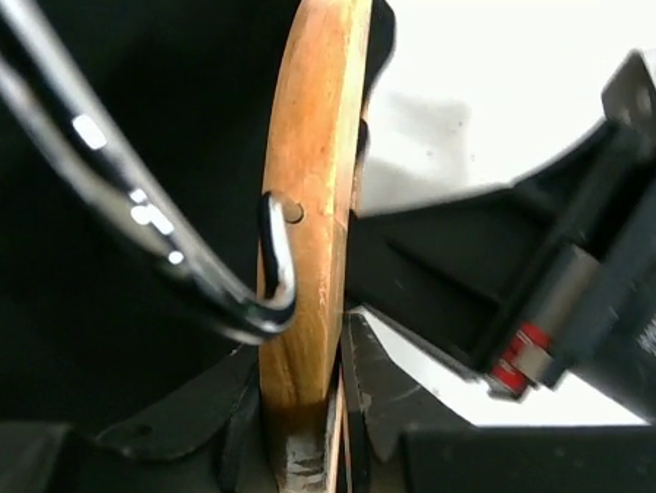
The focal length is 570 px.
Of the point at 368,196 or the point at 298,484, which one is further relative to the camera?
the point at 368,196

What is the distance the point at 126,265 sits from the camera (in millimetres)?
187

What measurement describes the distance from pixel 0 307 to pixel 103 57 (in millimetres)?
82

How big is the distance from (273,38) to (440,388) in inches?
7.15

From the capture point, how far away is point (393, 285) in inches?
8.07

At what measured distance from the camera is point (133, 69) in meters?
0.188

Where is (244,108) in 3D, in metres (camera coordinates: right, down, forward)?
(-0.030, -0.050, 0.212)

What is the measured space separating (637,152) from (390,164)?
104 millimetres

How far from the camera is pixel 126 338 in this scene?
0.189 m

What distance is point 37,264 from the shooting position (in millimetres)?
173

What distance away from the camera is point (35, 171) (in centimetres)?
17.1

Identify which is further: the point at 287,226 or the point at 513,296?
the point at 513,296

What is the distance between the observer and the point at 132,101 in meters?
0.188

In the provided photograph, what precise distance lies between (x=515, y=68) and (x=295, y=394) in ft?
0.876

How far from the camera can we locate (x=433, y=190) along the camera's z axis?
279mm

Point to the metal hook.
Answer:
[94,154]

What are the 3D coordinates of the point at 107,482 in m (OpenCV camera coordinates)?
(-0.015, 0.016, 0.038)

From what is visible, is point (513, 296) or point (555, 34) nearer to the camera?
point (513, 296)
